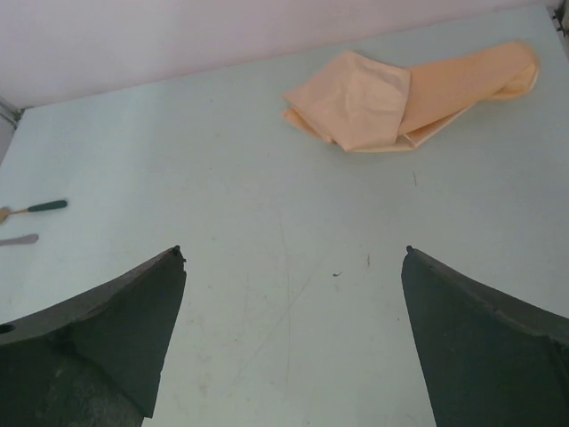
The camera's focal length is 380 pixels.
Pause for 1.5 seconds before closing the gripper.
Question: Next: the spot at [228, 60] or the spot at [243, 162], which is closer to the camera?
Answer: The spot at [243, 162] is closer to the camera.

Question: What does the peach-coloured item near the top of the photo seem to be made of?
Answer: Fabric

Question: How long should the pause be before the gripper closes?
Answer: 1.5 seconds

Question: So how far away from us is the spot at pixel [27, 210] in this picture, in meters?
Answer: Its depth is about 0.754 meters.

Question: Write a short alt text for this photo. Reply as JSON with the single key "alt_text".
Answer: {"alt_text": "A robot gripper over a pale tabletop with a folded peach cloth near the far edge and slender objects at the left"}

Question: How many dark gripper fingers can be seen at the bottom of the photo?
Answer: There are two dark gripper fingers.

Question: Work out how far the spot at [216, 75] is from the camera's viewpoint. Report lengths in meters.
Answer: Estimated at 0.778 meters.

